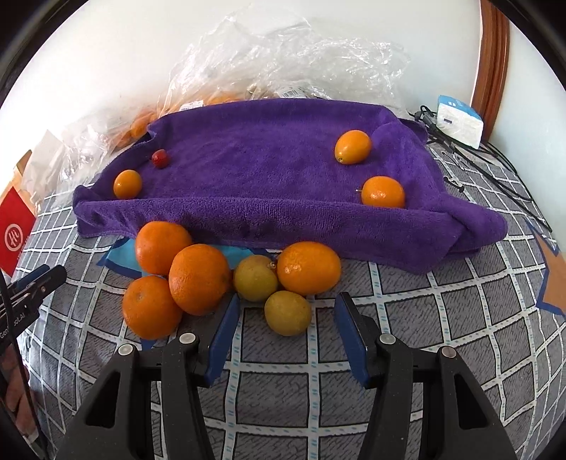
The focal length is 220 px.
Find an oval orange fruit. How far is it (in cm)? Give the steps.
Pixel: (309, 269)
Endpoints: (276, 271), (340, 265)
Size in pixels = sqrt((340 - 276)^2 + (271 - 265)^2) = 64 px
Real size: about 3.5 cm
Depth = focal length * real size / size in pixels = 220 * 3.5 / 64 = 12.0 cm
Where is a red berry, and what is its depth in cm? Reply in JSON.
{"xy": [160, 159], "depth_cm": 20.8}
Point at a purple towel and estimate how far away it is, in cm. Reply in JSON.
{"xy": [254, 174], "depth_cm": 19.2}
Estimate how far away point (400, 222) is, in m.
0.114
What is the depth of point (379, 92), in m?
0.288
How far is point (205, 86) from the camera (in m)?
0.301
